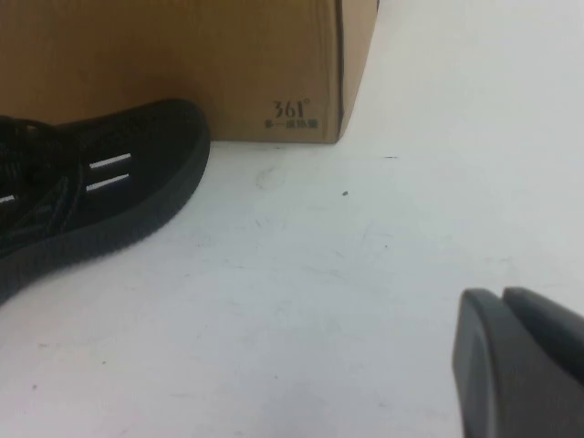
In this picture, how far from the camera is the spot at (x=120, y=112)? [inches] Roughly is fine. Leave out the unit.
15
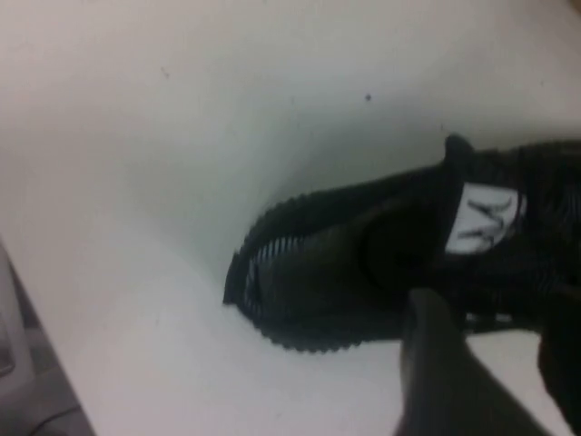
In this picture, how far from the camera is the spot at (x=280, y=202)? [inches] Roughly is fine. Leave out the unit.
13
